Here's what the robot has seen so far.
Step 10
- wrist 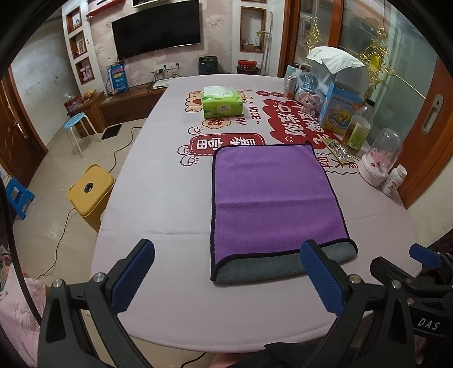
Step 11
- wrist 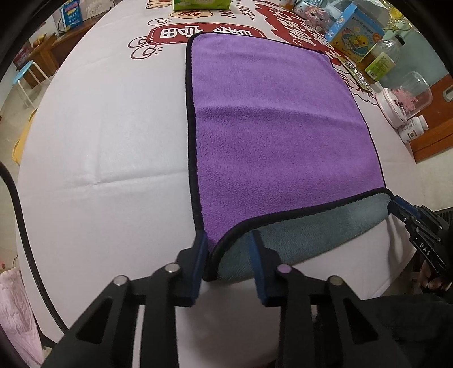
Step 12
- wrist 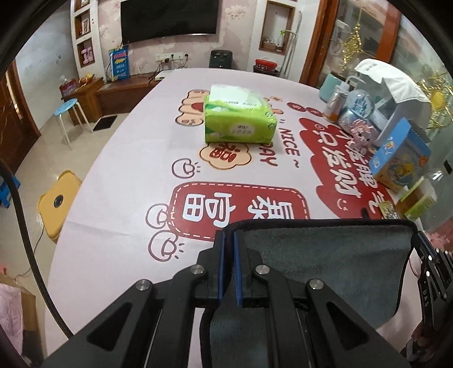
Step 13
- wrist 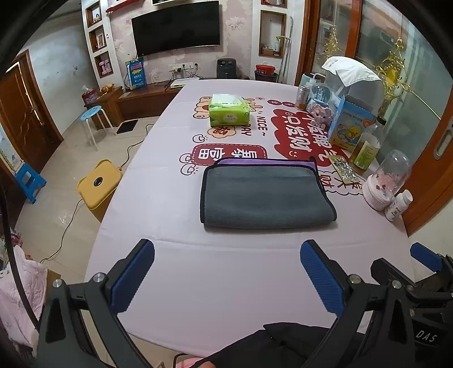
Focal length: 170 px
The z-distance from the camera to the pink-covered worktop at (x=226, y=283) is 289 millimetres.
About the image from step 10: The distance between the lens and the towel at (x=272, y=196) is 368 millimetres.
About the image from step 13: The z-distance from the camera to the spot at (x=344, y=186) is 416 millimetres.
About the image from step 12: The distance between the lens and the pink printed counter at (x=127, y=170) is 274 millimetres.
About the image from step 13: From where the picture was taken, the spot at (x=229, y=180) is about 414 millimetres away.
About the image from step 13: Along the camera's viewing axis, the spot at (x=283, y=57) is 1519 millimetres out.
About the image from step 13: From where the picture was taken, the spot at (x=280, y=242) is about 333 millimetres away.
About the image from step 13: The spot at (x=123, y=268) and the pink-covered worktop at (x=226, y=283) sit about 256 millimetres from each other.
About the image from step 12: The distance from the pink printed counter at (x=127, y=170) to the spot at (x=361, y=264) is 394 millimetres.
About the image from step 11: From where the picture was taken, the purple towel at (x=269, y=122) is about 170 millimetres away.
